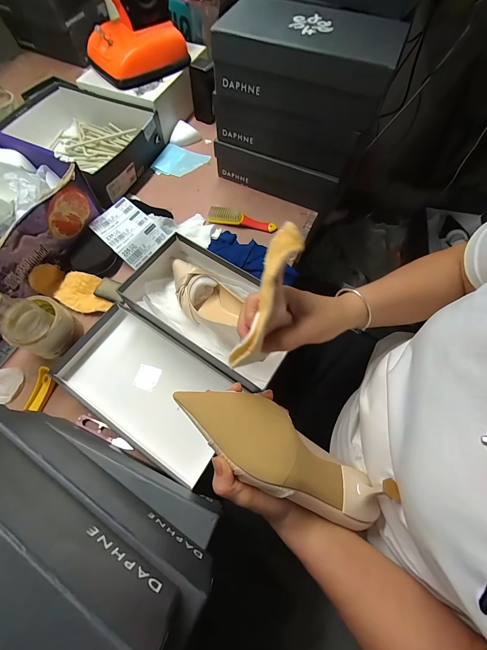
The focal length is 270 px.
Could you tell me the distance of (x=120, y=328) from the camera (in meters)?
0.52

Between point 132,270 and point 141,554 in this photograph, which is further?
point 132,270

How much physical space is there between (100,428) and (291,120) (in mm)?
646

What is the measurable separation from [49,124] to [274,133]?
2.088 feet

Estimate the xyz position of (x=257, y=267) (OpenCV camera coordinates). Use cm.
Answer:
(2.9, -12.3, 56.4)

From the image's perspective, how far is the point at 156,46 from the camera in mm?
622

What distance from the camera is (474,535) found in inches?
7.09

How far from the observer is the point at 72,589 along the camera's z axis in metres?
0.17

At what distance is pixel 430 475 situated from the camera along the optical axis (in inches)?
8.66

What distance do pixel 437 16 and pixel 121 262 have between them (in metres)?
0.88

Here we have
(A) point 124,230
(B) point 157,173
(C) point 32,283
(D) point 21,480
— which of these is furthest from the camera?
(B) point 157,173

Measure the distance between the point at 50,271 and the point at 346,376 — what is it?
1.959 ft

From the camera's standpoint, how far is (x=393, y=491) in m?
0.27

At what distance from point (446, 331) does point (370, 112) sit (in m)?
0.42

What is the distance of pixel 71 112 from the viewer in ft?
2.27

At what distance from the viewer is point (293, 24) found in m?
0.42

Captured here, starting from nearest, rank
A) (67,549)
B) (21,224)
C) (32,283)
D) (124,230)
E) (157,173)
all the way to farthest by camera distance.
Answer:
(67,549) < (21,224) < (32,283) < (124,230) < (157,173)

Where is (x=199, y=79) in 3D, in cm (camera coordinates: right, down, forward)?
(-11.2, -63.0, 66.4)

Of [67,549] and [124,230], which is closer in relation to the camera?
[67,549]

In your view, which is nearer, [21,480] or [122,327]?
[21,480]

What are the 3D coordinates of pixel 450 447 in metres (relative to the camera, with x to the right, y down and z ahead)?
(0.160, 0.093, 0.215)

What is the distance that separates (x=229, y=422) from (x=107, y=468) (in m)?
0.18

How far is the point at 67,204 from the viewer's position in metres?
0.50
